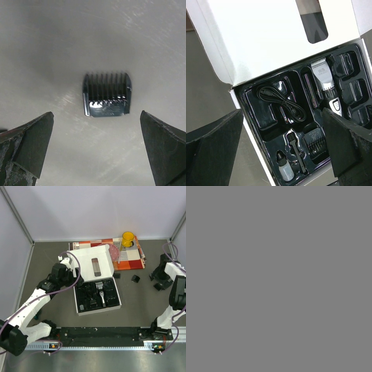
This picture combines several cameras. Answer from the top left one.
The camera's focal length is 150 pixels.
| left or right the black guard comb @ (107, 95) | Right |
| TCP to the black guard comb @ (107, 95) along tool axis | 1.8 cm |
